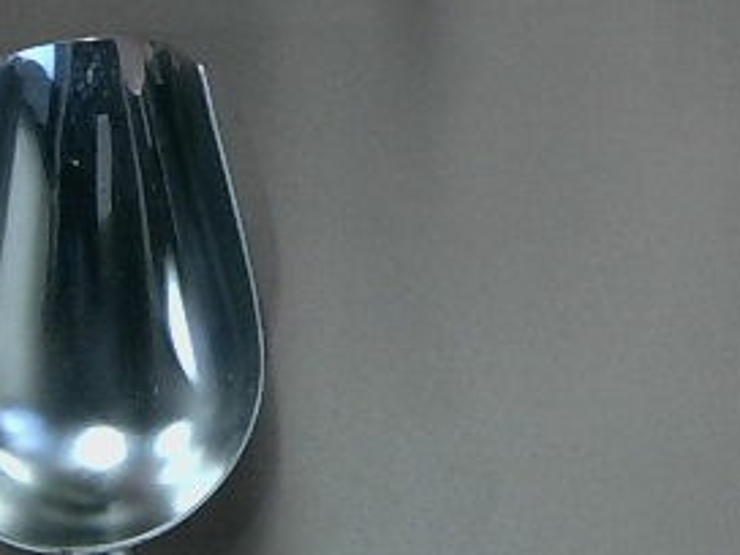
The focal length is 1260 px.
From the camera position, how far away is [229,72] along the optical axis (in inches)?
15.29

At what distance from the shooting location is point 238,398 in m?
0.359

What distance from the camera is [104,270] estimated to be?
1.213 ft

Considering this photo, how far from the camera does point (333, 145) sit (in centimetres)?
38.9

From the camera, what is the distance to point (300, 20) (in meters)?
0.386

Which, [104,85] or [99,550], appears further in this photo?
[104,85]

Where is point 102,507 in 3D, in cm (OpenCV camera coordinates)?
(-7.3, 6.3, 35.8)

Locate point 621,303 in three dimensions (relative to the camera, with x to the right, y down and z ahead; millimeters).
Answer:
(78, 8, 388)

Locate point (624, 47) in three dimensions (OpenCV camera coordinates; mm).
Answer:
(79, -71, 383)

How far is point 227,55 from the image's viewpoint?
0.388m

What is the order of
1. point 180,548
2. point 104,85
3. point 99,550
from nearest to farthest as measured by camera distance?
point 99,550 → point 104,85 → point 180,548

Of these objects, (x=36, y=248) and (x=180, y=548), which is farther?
(x=180, y=548)

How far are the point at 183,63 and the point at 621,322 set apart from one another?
0.509ft

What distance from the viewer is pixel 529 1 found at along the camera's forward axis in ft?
1.256

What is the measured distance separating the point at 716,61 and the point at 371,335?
0.137m

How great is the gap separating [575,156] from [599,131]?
0.035 feet

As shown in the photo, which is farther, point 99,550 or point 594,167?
point 594,167

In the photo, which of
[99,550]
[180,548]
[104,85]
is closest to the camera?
[99,550]

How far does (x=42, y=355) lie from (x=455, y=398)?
123mm

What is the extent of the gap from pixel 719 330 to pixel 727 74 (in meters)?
0.080

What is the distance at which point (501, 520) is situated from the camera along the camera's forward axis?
395mm

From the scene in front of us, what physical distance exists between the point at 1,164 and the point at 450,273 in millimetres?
136

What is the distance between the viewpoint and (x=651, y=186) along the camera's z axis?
385mm
